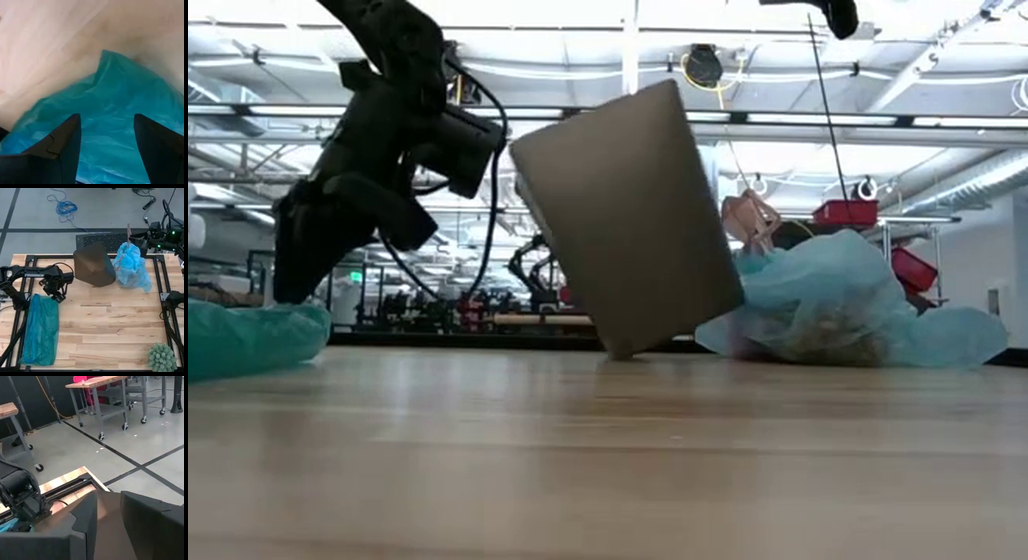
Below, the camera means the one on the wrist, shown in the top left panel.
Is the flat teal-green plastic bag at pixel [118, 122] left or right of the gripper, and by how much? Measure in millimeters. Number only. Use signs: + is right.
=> +14
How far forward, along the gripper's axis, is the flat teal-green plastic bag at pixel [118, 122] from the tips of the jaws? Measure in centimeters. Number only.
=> 4.8
